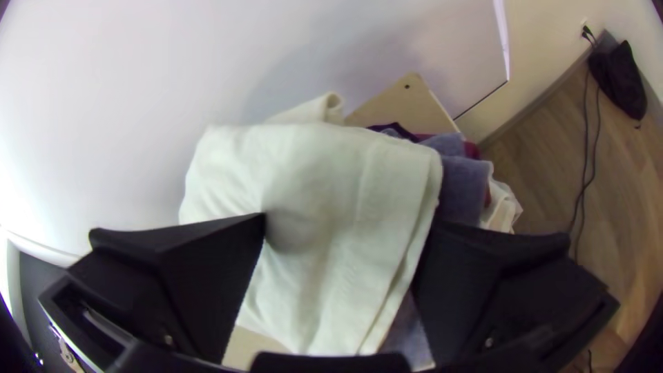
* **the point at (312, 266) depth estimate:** 10.1 cm
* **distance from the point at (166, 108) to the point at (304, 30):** 26.0 cm
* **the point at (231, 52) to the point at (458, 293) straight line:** 35.6 cm
